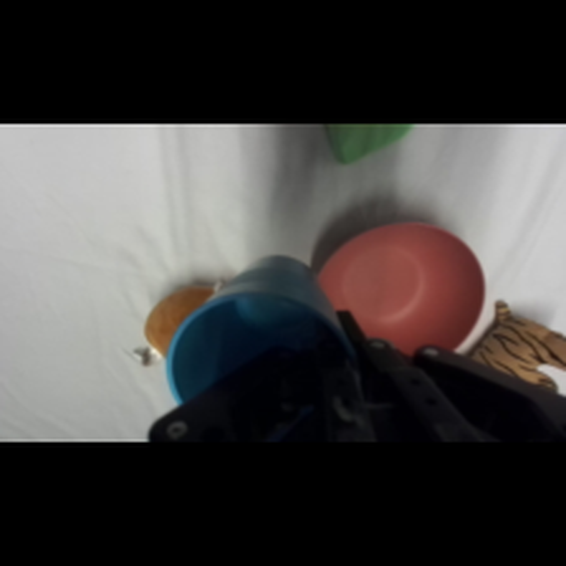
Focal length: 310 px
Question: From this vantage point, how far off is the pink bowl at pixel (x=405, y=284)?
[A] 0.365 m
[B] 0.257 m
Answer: [A] 0.365 m

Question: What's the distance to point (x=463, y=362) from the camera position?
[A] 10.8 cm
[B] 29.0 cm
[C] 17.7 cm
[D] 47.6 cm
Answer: [A] 10.8 cm

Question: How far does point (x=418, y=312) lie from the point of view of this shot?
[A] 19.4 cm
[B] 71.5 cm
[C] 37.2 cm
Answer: [C] 37.2 cm

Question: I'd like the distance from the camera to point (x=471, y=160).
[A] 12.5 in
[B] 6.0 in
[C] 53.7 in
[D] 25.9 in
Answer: [A] 12.5 in

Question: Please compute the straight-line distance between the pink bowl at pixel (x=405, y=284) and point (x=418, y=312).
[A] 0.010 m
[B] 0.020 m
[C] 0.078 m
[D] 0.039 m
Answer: [D] 0.039 m

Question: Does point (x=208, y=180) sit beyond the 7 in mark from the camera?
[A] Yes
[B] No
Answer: [A] Yes

